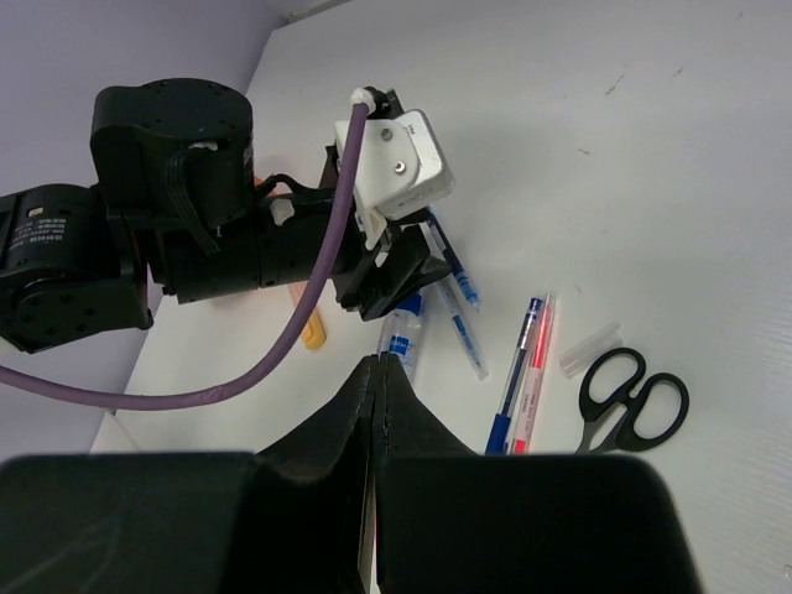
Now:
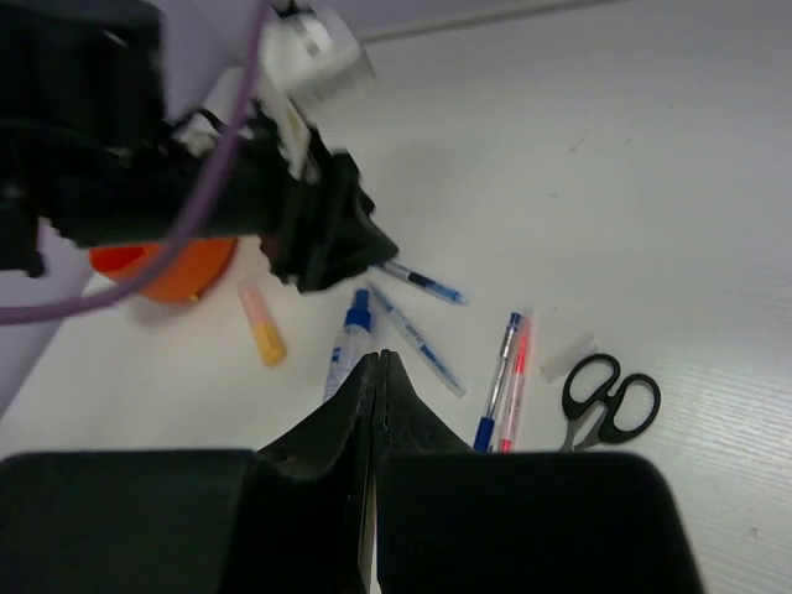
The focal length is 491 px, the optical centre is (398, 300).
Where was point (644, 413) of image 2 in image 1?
[668, 419]
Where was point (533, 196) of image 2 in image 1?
[562, 155]
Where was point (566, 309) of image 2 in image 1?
[590, 293]
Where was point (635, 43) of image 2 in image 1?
out of view
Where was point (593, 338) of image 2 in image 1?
[617, 329]
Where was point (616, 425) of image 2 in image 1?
[637, 430]
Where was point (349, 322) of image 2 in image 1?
hidden
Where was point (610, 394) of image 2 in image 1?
[632, 395]
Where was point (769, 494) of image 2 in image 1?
out of view
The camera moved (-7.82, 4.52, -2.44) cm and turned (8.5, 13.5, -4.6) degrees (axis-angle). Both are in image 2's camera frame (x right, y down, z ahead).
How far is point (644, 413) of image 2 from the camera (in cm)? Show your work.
In image 1: (668, 419)
Lens distortion: small
With the camera's turn undone = (668, 419) rotated by (-8.5, -13.5, 4.6) degrees = (529, 501)
Shift in x = 529 - 644 = -115 px
Pixels from centre = 529 - 398 = 131 px
Depth = (focal length * move right - pixels from centre * move ahead) / shift = (491 * (-7.82) - 131 * (-2.44)) / (-115) = (-3839.62 - (-319.64)) / (-115) = -3519.98 / (-115) = 30.6 cm
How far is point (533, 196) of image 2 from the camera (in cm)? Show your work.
In image 1: (562, 155)
Lens distortion: small
With the camera's turn undone = (562, 155) rotated by (-8.5, -13.5, 4.6) degrees = (445, 245)
Shift in x = 445 - 533 = -88 px
Pixels from centre = 445 - 398 = 47 px
Depth = (focal length * move right - pixels from centre * move ahead) / shift = (491 * (-7.82) - 47 * (-2.44)) / (-88) = (-3839.62 - (-114.68)) / (-88) = -3724.94 / (-88) = 42.3 cm
